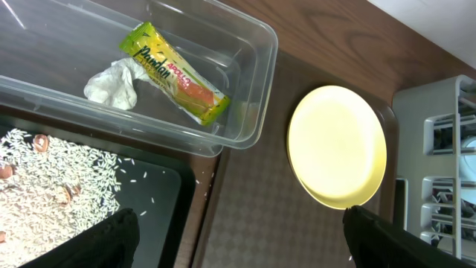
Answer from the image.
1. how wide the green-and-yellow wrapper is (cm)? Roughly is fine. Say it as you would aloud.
Four centimetres
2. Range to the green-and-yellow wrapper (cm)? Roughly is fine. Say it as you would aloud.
Thirty centimetres
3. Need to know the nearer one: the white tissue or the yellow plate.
The white tissue
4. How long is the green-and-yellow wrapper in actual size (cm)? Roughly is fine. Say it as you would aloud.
Thirteen centimetres
